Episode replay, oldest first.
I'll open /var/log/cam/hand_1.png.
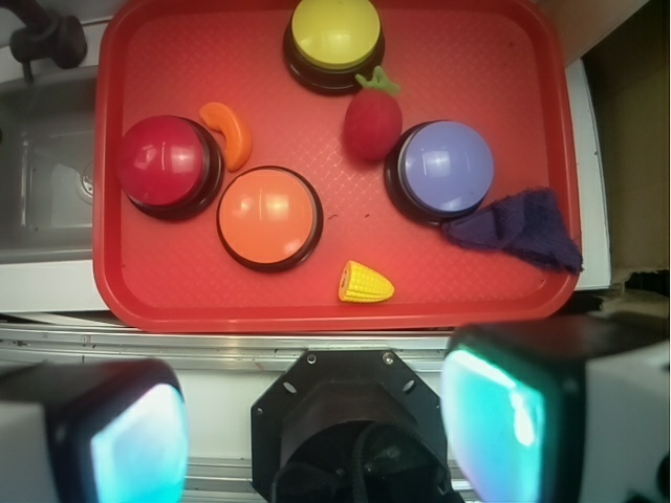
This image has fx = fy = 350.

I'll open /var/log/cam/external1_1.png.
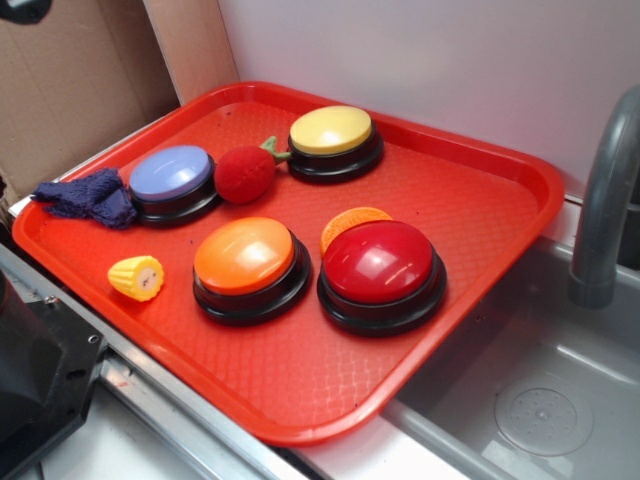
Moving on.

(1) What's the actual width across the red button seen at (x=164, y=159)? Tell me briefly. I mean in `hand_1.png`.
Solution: Something like 8.1 cm.
